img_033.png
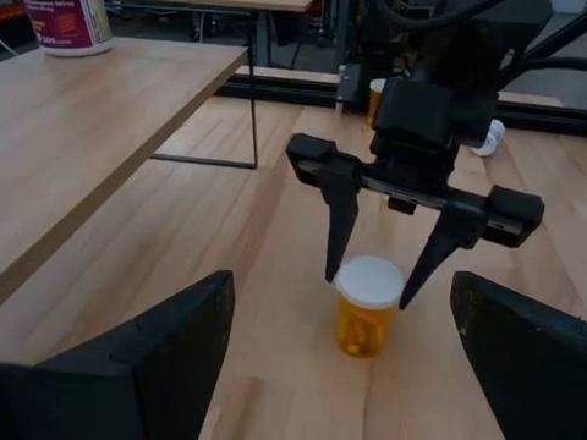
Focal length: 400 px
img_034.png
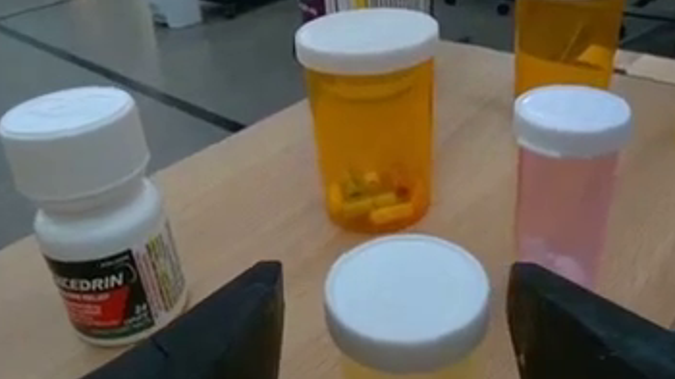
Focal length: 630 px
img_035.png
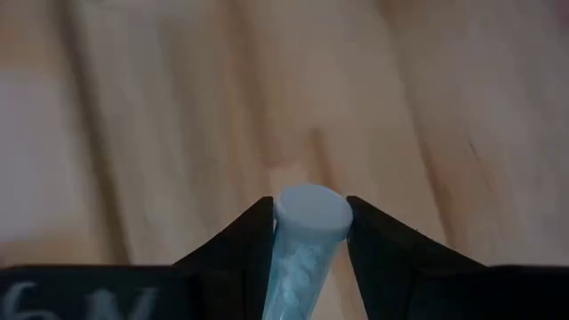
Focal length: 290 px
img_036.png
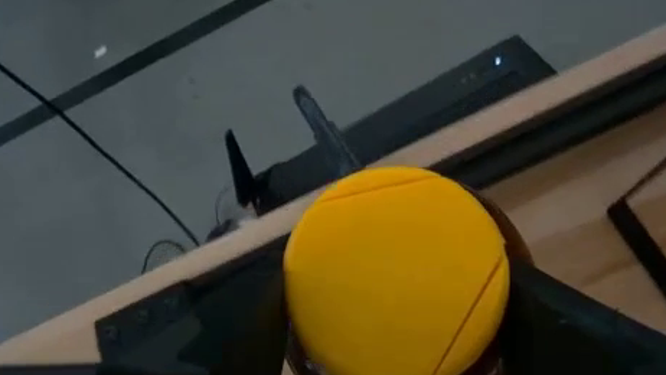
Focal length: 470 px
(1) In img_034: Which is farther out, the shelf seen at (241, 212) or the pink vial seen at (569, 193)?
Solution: The shelf
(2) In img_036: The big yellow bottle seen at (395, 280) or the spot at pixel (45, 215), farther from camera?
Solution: The spot at pixel (45, 215)
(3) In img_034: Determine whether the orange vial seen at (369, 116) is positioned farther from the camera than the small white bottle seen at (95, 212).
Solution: Yes
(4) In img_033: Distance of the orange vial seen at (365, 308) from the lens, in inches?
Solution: 10 in
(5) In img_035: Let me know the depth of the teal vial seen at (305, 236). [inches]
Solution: 4 in
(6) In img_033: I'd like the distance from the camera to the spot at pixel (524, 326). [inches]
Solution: 3 in
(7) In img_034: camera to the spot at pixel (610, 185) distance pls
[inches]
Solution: 6 in
